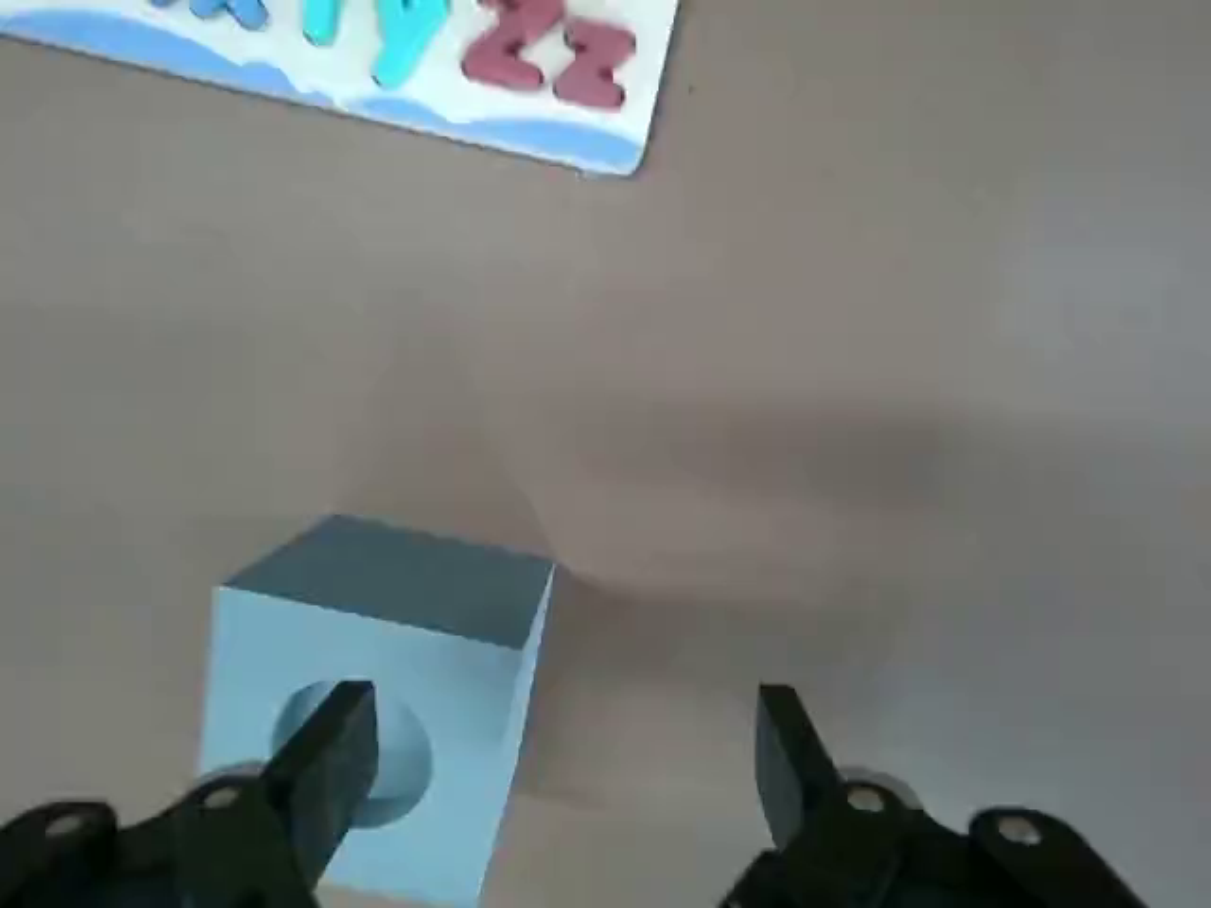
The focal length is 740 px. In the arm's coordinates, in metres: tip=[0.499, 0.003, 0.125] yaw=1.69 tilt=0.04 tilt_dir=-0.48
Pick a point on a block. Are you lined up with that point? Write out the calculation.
Block: pixel (464, 738)
Spot straight below the gripper: (600, 544)
Offset right in the picture: about -0.036 m
Offset up in the picture: about -0.039 m
Picture right, in the arm's axes = (cos(yaw), sin(yaw)) = (cos(1.69), sin(1.69)) = (-0.119, 0.993)
Picture up, in the arm's axes = (-sin(yaw), cos(yaw)) = (-0.993, -0.119)
Move = offset right * picture right + offset up * picture up = -0.036 * (-0.119, 0.993) + (-0.039) * (-0.993, -0.119) = (0.043, -0.031) m
Goal = tip + move = (0.499, 0.003) + (0.043, -0.031) = (0.542, -0.028) m
Length of the move = sqrt(0.043^2 + (-0.031)^2) = 0.053 m
Lined up (within 0.02 m)? 0.053 >= 0.02, so no
